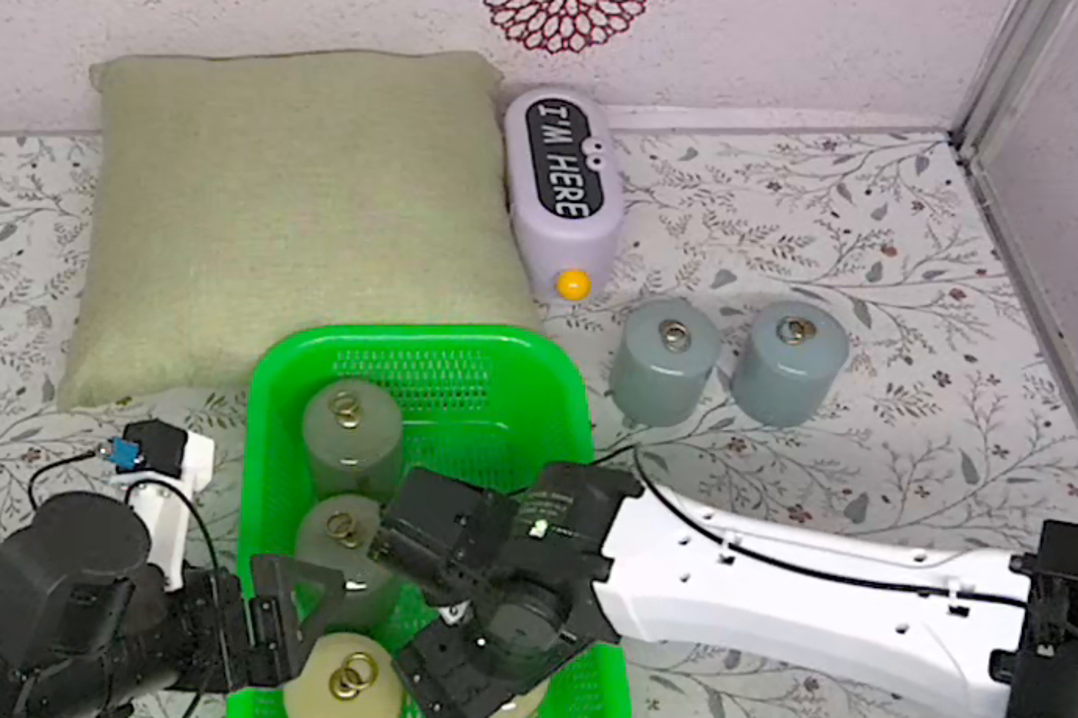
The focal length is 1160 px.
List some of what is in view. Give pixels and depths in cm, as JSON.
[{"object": "lavender digital clock", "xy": [564, 155], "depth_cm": 108.1}]
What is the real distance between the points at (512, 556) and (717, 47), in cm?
79.0
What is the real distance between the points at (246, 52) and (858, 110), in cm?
67.0
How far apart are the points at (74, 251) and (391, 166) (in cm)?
34.3
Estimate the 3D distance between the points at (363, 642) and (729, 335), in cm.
48.1
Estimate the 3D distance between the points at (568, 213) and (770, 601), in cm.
54.9
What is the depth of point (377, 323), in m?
0.977
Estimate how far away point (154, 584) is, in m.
0.649
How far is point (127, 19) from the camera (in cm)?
116.9
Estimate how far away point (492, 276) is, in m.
1.003
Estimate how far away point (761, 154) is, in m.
1.236
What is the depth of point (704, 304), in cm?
110.7
